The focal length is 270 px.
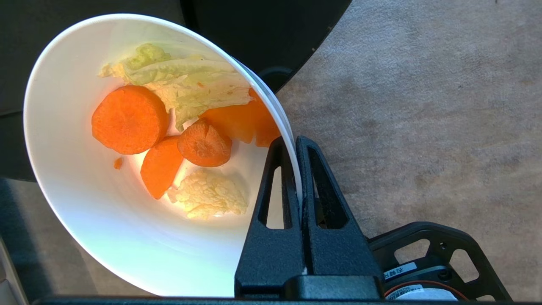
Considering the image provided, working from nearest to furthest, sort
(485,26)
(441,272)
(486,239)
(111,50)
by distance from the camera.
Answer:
(111,50), (441,272), (485,26), (486,239)

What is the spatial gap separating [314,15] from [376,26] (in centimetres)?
48.0

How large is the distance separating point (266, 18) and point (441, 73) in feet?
1.958

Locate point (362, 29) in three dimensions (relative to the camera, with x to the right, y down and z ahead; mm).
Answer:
(227, -312, 670)

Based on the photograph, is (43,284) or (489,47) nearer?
(489,47)

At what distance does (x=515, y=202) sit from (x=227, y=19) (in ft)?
3.001

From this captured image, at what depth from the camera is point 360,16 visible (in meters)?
0.660

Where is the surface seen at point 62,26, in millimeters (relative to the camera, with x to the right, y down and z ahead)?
(-243, -150, 311)

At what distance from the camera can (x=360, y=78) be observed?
711 mm

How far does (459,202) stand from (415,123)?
27.6 cm

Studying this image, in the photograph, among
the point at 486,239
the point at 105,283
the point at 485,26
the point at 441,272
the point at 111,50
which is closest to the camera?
the point at 111,50

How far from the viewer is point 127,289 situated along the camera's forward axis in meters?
1.007

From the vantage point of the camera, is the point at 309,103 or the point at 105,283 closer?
the point at 309,103

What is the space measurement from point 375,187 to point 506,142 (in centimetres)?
35.5

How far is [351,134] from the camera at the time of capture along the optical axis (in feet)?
2.483

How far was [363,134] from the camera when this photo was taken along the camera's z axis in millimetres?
752

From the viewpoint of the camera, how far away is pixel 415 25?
659mm

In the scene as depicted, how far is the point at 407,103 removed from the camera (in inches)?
28.14

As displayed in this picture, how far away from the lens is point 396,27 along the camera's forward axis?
0.665m

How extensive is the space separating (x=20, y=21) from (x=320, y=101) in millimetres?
603

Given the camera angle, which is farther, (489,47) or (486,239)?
(486,239)

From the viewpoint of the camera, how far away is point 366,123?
0.743m

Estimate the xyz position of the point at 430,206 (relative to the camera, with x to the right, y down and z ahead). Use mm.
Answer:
(466, 150, 787)
